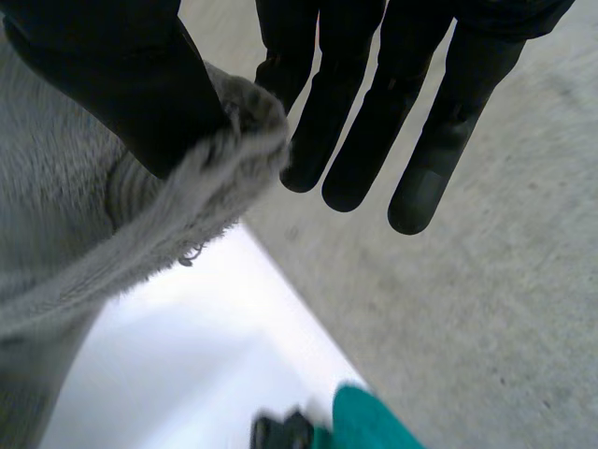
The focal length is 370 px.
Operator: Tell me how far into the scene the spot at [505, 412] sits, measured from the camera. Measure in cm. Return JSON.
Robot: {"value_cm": 63.8}
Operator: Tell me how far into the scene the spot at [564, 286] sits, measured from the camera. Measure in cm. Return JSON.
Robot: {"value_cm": 58.3}
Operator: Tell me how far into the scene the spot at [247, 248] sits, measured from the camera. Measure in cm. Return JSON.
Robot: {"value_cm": 69.0}
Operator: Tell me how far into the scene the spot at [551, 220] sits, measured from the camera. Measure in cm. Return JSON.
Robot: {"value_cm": 57.7}
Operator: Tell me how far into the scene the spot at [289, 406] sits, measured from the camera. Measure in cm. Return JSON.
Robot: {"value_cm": 49.9}
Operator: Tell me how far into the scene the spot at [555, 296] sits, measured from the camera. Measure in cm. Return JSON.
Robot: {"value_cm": 59.0}
